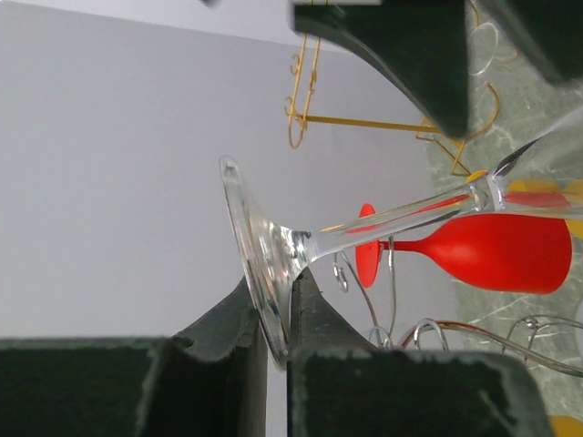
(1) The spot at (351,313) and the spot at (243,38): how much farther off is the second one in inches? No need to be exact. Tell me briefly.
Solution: 6 inches farther.
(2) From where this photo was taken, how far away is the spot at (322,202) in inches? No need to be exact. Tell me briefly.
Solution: It's roughly 31 inches from the lens.
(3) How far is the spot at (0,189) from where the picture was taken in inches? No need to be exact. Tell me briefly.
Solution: It's about 26 inches away.
